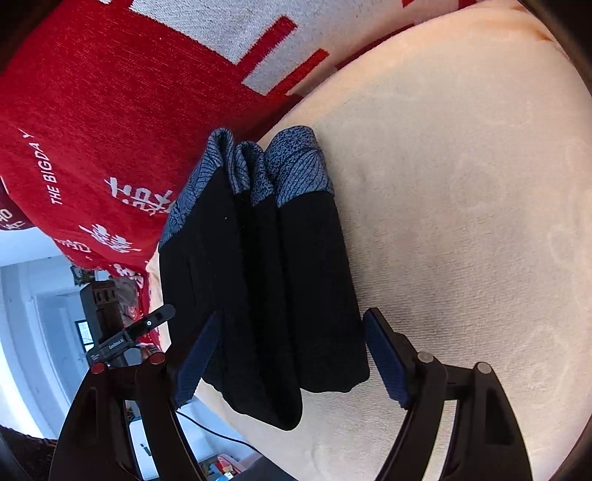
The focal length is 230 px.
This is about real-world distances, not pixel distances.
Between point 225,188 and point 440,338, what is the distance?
151 mm

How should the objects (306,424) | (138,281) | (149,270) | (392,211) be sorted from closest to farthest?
1. (392,211)
2. (306,424)
3. (149,270)
4. (138,281)

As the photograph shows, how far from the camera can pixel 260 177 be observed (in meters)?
0.138

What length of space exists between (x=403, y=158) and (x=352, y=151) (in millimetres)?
34

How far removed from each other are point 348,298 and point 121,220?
0.424 meters

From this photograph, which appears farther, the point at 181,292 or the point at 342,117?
the point at 181,292

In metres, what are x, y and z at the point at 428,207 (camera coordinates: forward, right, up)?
(0.099, 0.070, 0.023)

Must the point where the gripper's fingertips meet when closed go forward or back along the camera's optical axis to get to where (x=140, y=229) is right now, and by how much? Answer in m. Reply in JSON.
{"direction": "forward", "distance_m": 0.258}

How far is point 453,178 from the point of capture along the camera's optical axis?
86 millimetres

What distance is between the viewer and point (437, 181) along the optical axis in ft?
0.305

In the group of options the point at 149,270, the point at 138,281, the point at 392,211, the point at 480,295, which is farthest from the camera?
the point at 138,281

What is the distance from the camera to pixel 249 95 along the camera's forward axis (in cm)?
12.3

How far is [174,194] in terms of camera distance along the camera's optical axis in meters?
0.248

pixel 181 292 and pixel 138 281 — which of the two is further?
pixel 138 281

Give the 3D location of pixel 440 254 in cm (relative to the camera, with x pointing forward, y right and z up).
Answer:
(9.6, 7.5, -0.1)

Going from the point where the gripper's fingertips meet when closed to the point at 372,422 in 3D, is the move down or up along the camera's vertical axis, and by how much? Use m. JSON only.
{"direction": "down", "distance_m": 0.085}

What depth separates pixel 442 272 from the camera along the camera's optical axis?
96mm

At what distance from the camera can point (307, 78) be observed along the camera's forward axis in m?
0.117

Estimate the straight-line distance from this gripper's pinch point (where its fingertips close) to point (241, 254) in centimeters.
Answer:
4.5

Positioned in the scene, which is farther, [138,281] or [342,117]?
[138,281]

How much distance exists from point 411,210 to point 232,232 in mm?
102

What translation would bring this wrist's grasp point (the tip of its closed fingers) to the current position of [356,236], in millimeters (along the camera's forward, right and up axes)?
(3, 39, 46)

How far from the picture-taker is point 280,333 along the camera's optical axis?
0.404 ft

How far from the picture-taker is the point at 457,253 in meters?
0.089

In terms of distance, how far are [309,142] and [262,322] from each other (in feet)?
0.369

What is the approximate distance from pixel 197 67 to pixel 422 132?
13.2cm

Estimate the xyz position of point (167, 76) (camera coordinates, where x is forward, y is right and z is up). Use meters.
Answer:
(0.093, -0.076, 0.108)
